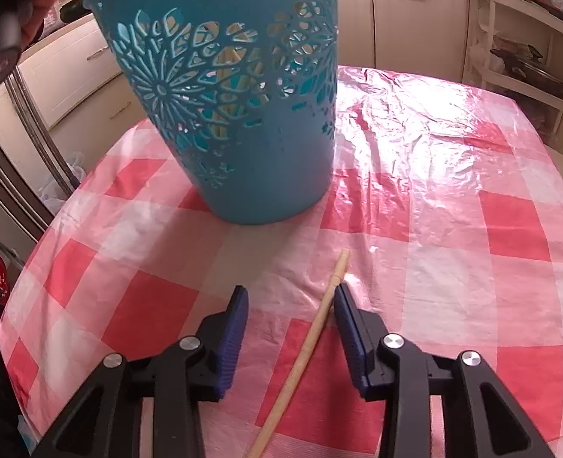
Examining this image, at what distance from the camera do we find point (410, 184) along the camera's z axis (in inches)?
6.47

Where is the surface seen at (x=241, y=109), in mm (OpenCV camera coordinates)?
(-17, -49, 100)

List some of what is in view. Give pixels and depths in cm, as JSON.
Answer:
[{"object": "tablecloth", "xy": [455, 207], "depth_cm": 14.5}]

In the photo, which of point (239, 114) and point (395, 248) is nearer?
point (239, 114)

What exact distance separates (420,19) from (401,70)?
0.812 feet

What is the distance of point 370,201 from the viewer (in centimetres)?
16.1

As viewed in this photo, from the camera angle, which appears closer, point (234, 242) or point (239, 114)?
point (239, 114)

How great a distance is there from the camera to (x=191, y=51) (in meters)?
0.075

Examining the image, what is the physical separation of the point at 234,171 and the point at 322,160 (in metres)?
0.052

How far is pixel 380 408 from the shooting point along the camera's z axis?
0.087m

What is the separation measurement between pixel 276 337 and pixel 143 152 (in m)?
0.245

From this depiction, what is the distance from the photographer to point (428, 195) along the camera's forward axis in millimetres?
156

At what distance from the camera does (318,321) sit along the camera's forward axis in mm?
120

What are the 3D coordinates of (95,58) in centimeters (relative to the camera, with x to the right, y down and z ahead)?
(-82.0, -73.5, 74.9)

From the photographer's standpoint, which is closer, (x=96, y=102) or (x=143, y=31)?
(x=143, y=31)

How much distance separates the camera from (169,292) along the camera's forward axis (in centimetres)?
14.5

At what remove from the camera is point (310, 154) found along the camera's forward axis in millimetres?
136

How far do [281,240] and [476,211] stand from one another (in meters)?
0.130
